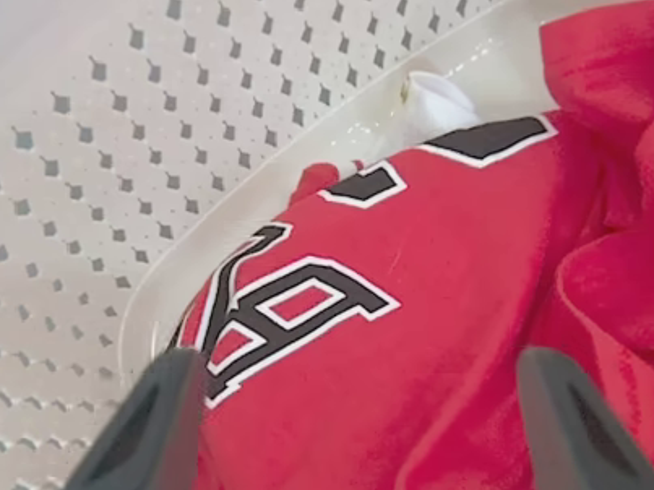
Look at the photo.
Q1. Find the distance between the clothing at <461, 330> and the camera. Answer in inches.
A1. 9 in

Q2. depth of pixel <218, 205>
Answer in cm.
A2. 29 cm

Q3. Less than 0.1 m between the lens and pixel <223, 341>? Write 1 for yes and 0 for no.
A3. 0

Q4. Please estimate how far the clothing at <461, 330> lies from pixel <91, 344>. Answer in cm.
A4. 12 cm

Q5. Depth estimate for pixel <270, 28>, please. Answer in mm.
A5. 247 mm

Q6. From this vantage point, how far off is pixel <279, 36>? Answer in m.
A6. 0.25 m

